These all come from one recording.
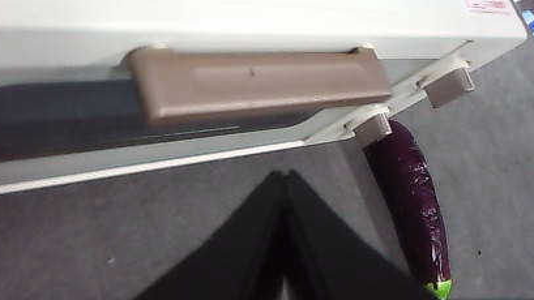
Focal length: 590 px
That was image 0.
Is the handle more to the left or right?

left

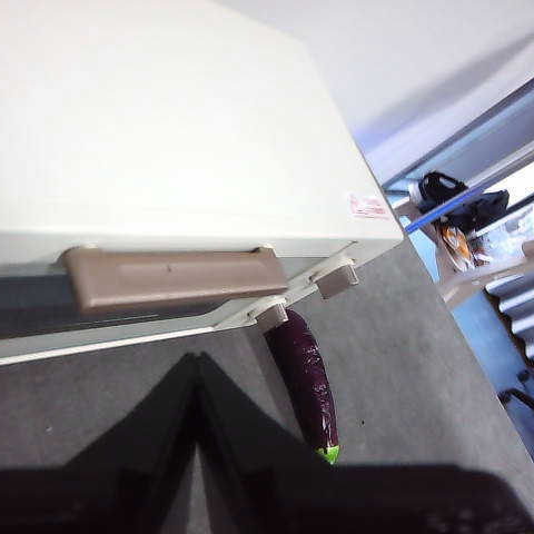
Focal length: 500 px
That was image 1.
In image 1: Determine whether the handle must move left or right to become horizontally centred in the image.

right

